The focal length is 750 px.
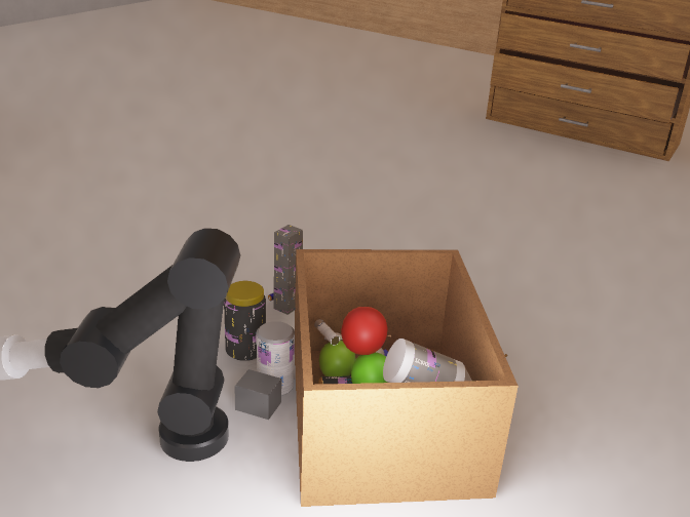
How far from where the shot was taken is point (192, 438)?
1197 millimetres

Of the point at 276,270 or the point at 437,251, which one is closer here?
the point at 437,251

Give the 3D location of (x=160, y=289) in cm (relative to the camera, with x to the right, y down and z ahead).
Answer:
(-25.8, 4.4, 107.1)

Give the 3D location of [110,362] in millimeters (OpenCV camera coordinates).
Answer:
(-334, 149, 1092)

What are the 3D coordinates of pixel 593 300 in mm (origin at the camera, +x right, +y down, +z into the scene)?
(565, 94, 1686)

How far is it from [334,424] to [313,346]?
0.413m

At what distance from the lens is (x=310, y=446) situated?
1.072 meters

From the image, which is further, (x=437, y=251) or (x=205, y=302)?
(x=437, y=251)

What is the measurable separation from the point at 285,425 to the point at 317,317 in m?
0.230

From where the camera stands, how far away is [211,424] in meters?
1.215

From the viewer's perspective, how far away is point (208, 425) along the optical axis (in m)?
1.169

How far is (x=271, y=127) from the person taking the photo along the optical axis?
8.443 ft

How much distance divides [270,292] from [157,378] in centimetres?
35.3

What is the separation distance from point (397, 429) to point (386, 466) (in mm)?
71

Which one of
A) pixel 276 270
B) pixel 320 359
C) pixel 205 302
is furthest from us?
pixel 276 270

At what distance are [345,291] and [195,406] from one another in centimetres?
37.7

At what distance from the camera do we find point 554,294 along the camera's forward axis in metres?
1.698

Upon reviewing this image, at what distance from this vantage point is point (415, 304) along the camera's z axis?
1433 mm

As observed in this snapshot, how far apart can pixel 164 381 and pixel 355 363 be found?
370 mm

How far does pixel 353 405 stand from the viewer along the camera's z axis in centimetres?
104.2

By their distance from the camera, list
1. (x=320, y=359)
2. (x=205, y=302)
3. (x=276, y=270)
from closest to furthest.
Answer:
(x=205, y=302), (x=320, y=359), (x=276, y=270)

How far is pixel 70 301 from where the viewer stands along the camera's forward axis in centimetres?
158.7
